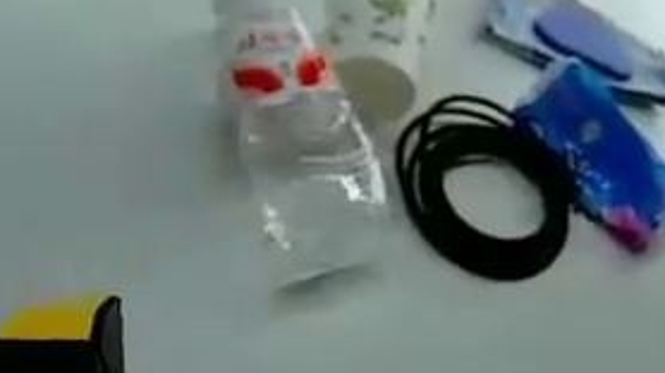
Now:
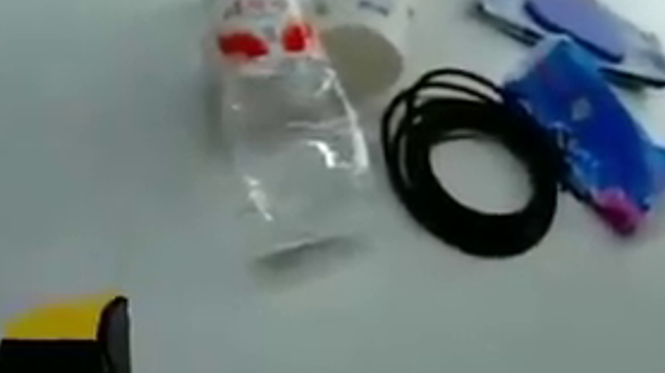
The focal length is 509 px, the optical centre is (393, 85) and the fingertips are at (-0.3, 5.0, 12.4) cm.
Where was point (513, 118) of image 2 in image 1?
[524, 141]
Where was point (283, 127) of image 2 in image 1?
[299, 161]
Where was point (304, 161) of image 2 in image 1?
[324, 193]
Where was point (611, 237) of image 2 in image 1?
[622, 256]
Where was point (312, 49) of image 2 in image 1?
[326, 80]
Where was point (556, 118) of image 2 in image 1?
[566, 139]
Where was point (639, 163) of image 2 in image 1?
[649, 182]
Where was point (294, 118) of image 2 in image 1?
[310, 152]
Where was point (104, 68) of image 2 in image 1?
[117, 99]
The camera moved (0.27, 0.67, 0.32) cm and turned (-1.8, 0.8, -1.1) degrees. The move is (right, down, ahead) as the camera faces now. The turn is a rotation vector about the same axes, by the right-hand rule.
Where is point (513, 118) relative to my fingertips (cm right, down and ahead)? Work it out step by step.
Match in image 1: (524, 141)
Lens distortion: small
With the camera's turn undone = (524, 141) rotated by (1.8, -0.8, 1.1) degrees = (515, 127)
Shift in y = 127 - 118 = 9 px, too small to triangulate
Depth ≈ 31.3 cm
Right of the camera = (x - centre x) × depth / focal length = (513 - 393) × 31.3 / 509 = 7.4 cm
Down from the camera = (y - centre y) × depth / focal length = (118 - 85) × 31.3 / 509 = 2.0 cm
From the fingertips = (right, down, depth) - fingertips = (7.4, 2.0, 31.3) - (-0.3, 5.0, 12.4) = (7.7, -3.0, 18.9) cm
If I closed now, would that point be between the fingertips? no
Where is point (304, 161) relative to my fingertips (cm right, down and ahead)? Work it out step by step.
Match in image 1: (324, 193)
Lens distortion: too large to triangulate
Depth ≈ 23.6 cm
Right of the camera = (x - centre x) × depth / focal length = (304 - 393) × 23.6 / 509 = -4.1 cm
Down from the camera = (y - centre y) × depth / focal length = (161 - 85) × 23.6 / 509 = 3.5 cm
From the fingertips = (right, down, depth) - fingertips = (-4.1, 3.5, 23.6) - (-0.3, 5.0, 12.4) = (-3.8, -1.5, 11.2) cm
If I closed now, would that point be between the fingertips? no
